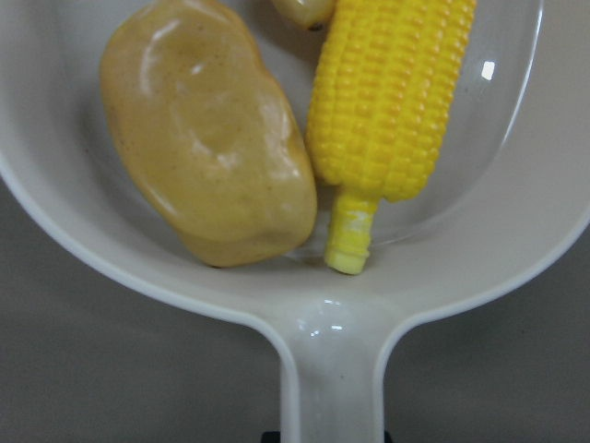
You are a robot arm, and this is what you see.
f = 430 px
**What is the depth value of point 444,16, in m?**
0.150m

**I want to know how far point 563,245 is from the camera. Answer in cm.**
14.2cm

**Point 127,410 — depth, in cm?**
18.8cm

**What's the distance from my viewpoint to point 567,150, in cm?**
16.6cm

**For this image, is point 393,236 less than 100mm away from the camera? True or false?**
false

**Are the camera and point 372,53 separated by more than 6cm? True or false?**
true

